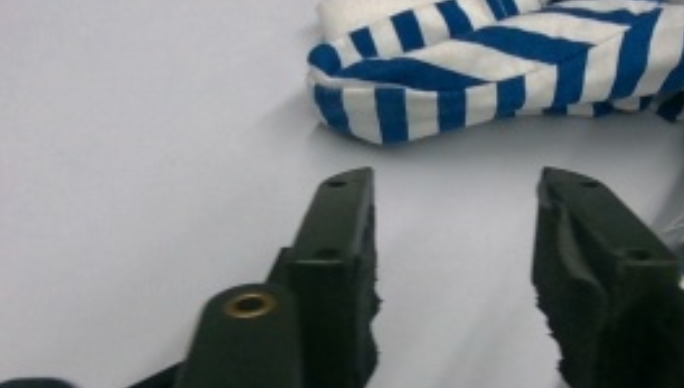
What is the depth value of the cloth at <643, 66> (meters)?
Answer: 0.175 metres
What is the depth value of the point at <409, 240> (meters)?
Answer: 0.179 metres
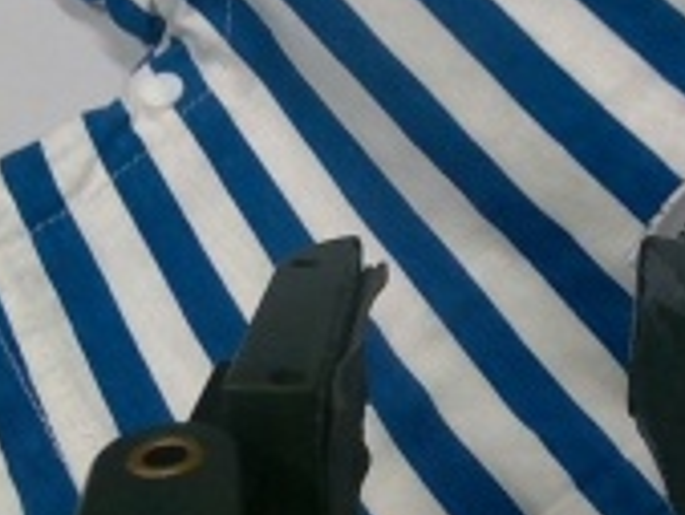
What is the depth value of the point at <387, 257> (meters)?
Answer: 0.160 metres
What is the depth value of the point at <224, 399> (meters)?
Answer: 0.071 metres
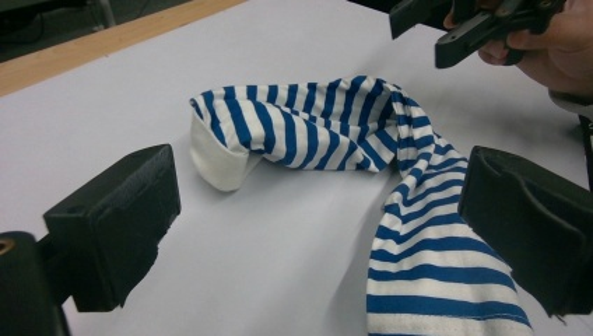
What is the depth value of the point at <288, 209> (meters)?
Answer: 0.232 metres
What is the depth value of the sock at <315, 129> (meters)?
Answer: 0.240 metres
